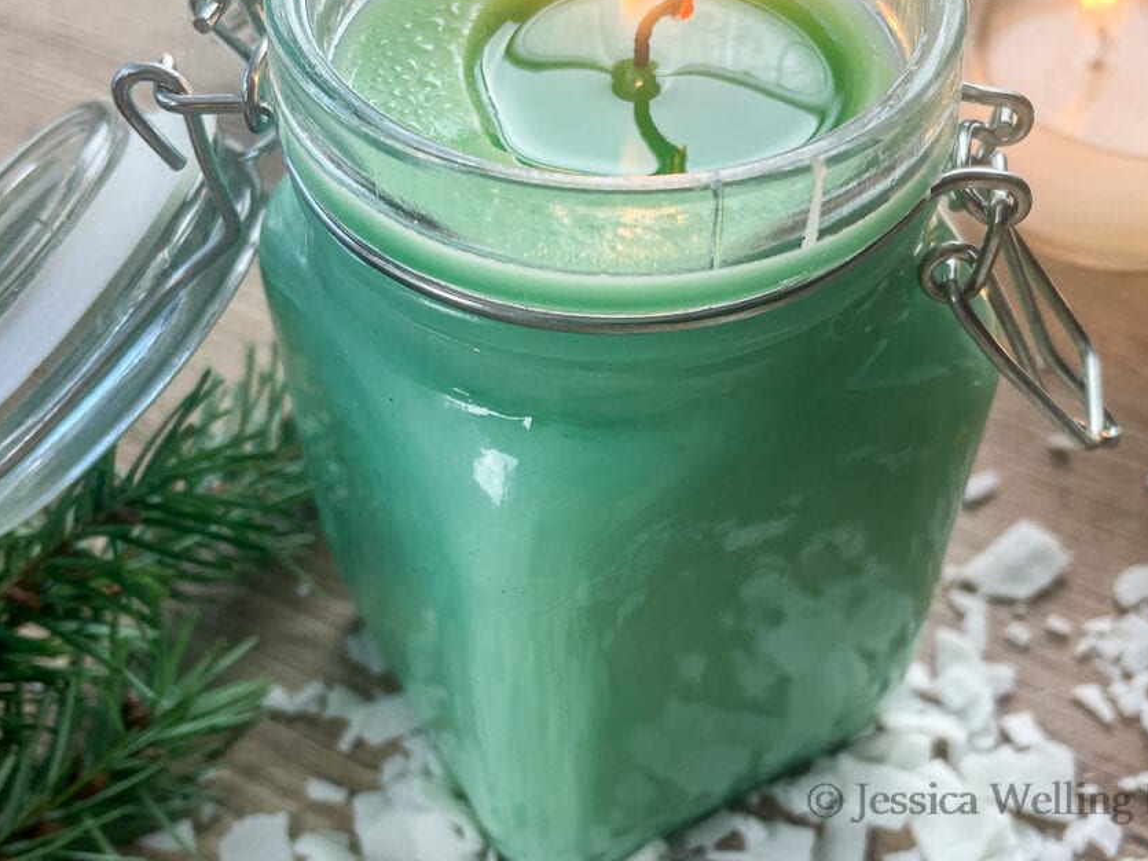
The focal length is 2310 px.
### How much depth separates the wire bail closure at pixel (942, 270) from the white candle at pixel (1137, 131)?
About 9.7 centimetres

### How much depth separates the green candle at pixel (575, 46) from the white soy wax flake at pixel (1018, 563)?
About 6.2 centimetres

### How much depth separates the point at (936, 275) from the point at (312, 620)?
About 5.7 centimetres

### How far is the white candle at pixel (1137, 131) from the green candle at pixel (575, 46)?
About 12.8 centimetres

### Quick one: depth of the point at (334, 605)?
About 32.5 centimetres

